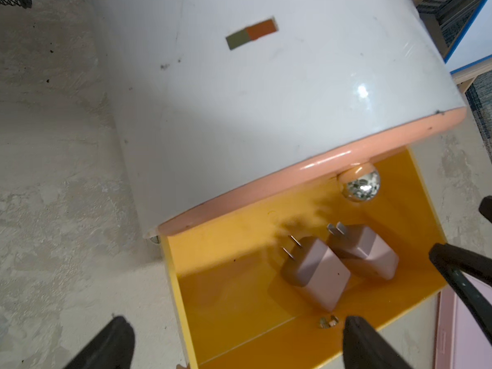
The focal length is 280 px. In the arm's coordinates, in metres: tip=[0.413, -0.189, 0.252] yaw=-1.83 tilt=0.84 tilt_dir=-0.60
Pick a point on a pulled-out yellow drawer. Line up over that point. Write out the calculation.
Pulled-out yellow drawer: at (255, 339)
Going straight down, the gripper lands at: (182, 296)
Gap right in the picture ~ 0.060 m
Gap up in the picture ~ -0.033 m
Picture right, in the arm's axes = (cos(yaw), sin(yaw)) = (cos(-1.83), sin(-1.83)) = (-0.256, -0.967)
Picture up, in the arm's axes = (-sin(yaw), cos(yaw)) = (0.967, -0.256)
Move = gap right * picture right + gap up * picture up = 0.060 * (-0.256, -0.967) + (-0.033) * (0.967, -0.256) = (-0.047, -0.050) m
Target = tip + move = (0.413, -0.189) + (-0.047, -0.050) = (0.366, -0.239) m
Length of the move = sqrt((-0.047)**2 + (-0.050)**2) = 0.069 m
Already lined up (within 0.02 m)? 0.069 >= 0.02, so no
